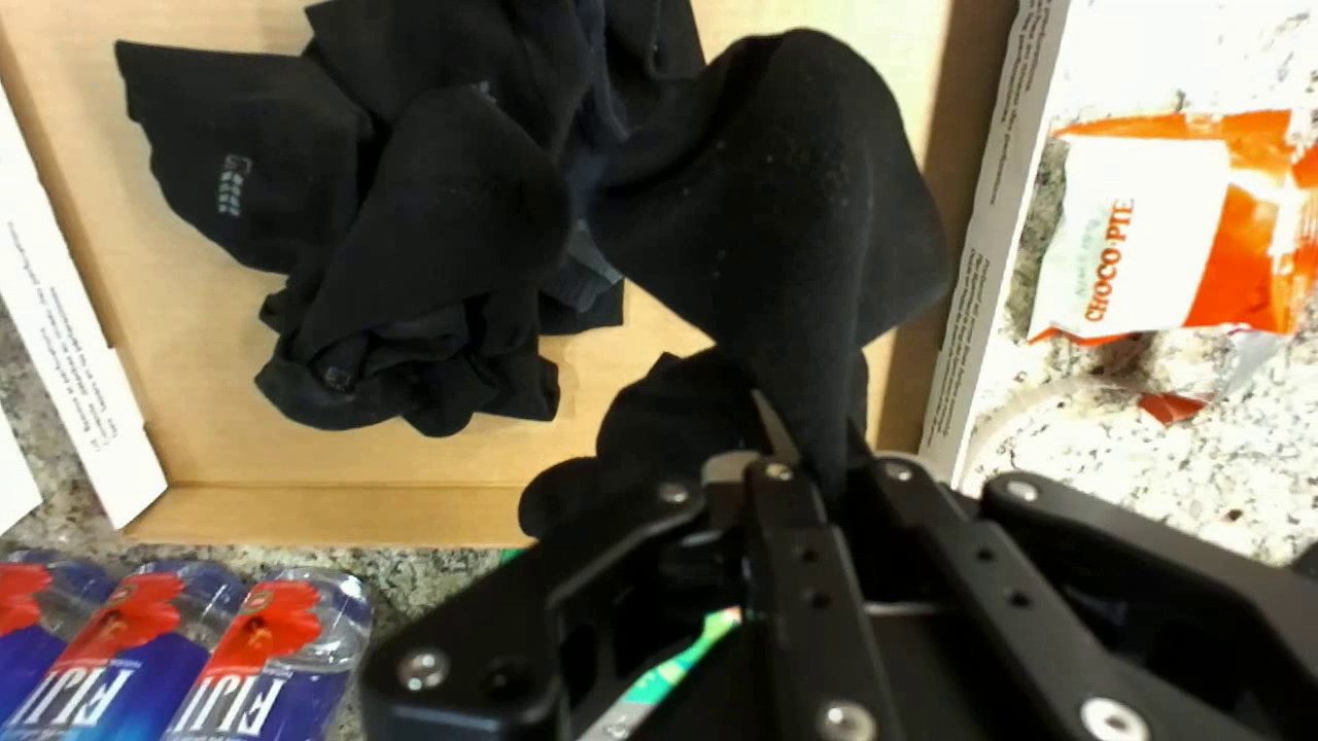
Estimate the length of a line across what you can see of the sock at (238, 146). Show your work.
Actual size ≈ 7.8 cm
Edges: (229, 251), (247, 54)
Size in pixels = sqrt((247 - 229)^2 + (251 - 54)^2) = 198 px
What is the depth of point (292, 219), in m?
0.289
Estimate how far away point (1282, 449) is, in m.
0.388
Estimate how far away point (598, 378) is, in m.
0.358
